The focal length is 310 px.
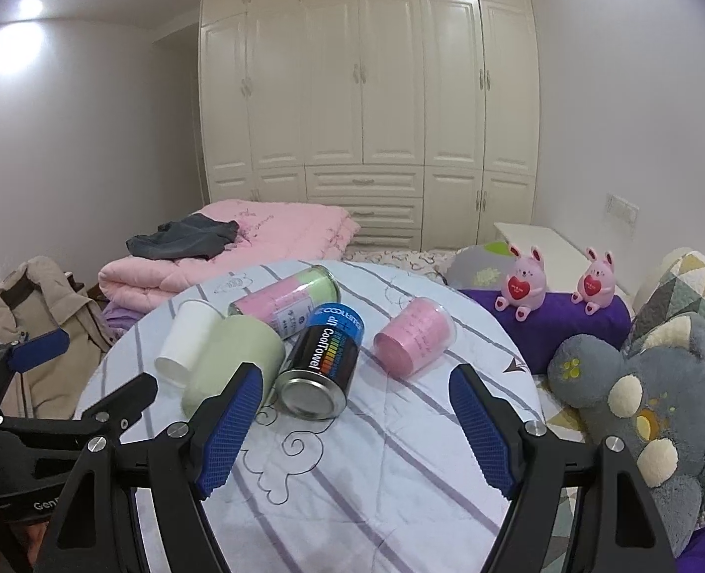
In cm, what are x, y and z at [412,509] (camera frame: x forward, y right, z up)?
(17.6, 4.3, -16.1)

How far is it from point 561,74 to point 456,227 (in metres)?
1.280

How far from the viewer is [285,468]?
21.4 cm

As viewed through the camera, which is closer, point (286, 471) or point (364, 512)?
point (364, 512)

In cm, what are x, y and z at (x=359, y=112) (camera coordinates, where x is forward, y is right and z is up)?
(173.5, 4.4, 111.2)

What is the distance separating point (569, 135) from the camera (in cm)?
120.4

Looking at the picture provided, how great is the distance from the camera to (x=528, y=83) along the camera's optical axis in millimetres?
1422

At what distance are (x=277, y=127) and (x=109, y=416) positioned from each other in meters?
2.133

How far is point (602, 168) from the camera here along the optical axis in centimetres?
96.4

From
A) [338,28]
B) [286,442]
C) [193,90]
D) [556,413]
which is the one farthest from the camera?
[193,90]

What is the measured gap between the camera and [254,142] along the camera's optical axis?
1.915 m

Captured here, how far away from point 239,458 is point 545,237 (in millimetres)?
1731

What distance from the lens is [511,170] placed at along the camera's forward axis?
68.42 inches

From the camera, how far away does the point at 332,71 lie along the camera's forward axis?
63.60 inches

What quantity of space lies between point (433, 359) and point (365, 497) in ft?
0.536

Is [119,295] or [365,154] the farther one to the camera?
[365,154]

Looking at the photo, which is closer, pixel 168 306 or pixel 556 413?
pixel 168 306

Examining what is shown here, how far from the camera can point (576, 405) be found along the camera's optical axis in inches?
21.28

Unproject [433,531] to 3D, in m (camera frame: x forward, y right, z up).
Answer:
(0.159, 0.056, -0.171)

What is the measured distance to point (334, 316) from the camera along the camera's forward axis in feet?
1.008

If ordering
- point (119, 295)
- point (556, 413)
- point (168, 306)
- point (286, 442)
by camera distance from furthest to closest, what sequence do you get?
point (119, 295) > point (556, 413) > point (168, 306) > point (286, 442)

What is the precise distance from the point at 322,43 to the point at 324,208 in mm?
1159

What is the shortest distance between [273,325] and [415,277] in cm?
26.3
